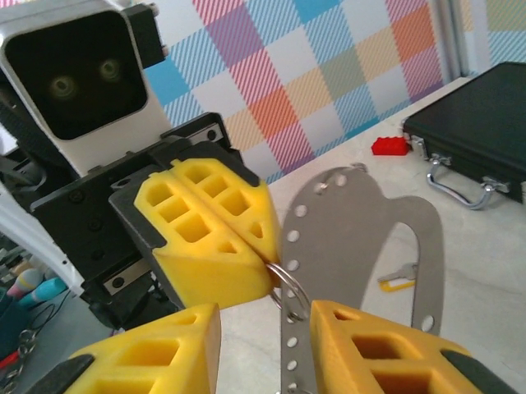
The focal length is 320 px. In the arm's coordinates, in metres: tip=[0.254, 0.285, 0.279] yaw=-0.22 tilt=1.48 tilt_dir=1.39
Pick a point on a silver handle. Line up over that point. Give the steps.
Silver handle: pixel (490, 185)
Going straight down, the gripper lands: below the picture
Offset right in the picture ≈ 0.207 m
Offset up in the picture ≈ 0.288 m
Picture right, in the arm's axes = (cos(yaw), sin(yaw)) = (cos(-0.22), sin(-0.22)) = (0.976, -0.218)
Picture up, in the arm's axes = (-sin(yaw), cos(yaw)) = (0.218, 0.976)
Move = offset right × picture right + offset up × picture up = 0.207 × (0.976, -0.218) + 0.288 × (0.218, 0.976) = (0.265, 0.236) m
Target = tip + move = (0.254, 0.285) + (0.265, 0.236) = (0.519, 0.521) m
Distance to move = √(0.265² + 0.236²) = 0.355 m
Lined up before the move (within 0.02 m)? 0.355 ≥ 0.02, so no
